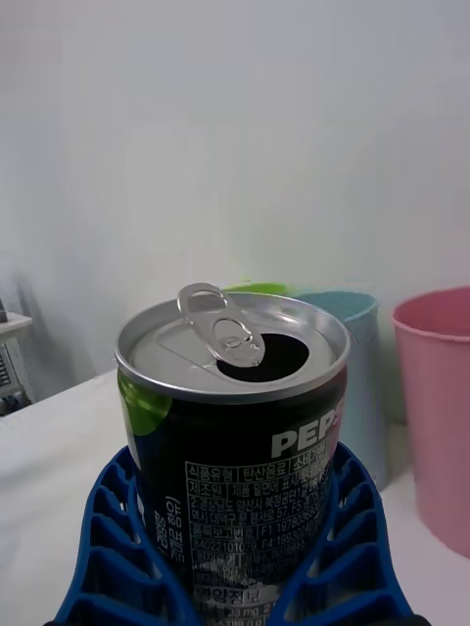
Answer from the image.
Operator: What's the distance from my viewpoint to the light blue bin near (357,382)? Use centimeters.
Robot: Approx. 41cm
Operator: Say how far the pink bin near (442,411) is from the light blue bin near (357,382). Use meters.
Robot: Approx. 0.10m
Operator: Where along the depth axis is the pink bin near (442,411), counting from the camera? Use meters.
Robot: Approx. 0.32m
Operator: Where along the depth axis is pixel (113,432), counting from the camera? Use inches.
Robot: Approx. 29in
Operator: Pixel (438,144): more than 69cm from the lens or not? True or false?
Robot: False
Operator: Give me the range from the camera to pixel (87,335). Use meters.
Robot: Approx. 1.41m
